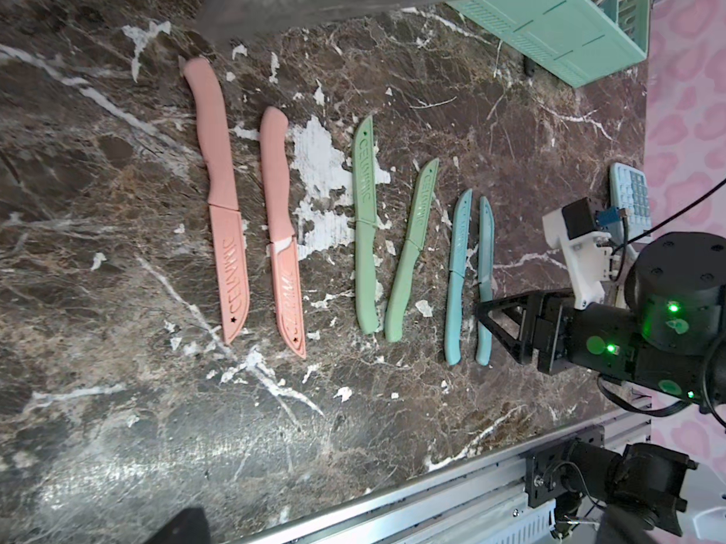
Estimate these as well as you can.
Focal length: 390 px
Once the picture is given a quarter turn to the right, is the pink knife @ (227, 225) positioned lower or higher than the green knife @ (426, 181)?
Higher.
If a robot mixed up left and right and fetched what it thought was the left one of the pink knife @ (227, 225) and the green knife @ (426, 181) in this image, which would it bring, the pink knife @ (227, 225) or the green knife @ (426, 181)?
The green knife.
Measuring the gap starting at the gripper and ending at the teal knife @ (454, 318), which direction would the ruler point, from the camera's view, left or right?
Right.
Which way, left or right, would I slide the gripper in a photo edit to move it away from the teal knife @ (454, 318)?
Left.
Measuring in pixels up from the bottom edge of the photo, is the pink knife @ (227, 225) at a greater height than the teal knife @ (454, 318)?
Yes.
